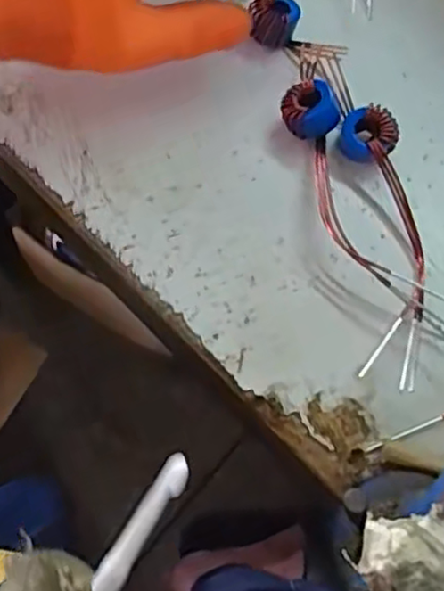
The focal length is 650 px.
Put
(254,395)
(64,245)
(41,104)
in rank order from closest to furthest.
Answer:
1. (254,395)
2. (41,104)
3. (64,245)

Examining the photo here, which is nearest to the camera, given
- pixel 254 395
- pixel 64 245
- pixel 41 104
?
pixel 254 395

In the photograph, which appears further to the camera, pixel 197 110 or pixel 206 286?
pixel 197 110

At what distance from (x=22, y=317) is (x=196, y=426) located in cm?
31.8

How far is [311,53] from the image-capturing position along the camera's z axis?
0.361 m

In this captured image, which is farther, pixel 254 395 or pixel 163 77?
pixel 163 77

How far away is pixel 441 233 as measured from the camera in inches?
13.67

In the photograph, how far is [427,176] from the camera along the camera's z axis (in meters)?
0.357

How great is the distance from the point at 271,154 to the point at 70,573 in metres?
0.224

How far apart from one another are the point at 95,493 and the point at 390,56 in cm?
80.1

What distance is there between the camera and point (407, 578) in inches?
8.44

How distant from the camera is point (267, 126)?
357mm

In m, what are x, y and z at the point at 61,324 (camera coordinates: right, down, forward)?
(-0.256, 0.044, 1.029)

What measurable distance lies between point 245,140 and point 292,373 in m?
0.129

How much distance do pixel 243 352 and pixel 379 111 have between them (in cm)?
14.4

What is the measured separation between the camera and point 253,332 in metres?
0.319

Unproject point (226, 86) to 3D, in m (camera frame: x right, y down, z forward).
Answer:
(0.003, -0.122, 0.365)

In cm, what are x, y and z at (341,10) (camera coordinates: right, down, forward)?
(7.3, -17.3, 38.0)

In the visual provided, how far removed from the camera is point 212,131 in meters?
0.353

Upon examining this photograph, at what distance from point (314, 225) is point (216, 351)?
0.278 feet

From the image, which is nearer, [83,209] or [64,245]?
[83,209]

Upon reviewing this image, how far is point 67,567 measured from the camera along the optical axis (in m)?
0.297

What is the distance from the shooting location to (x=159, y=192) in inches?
13.25
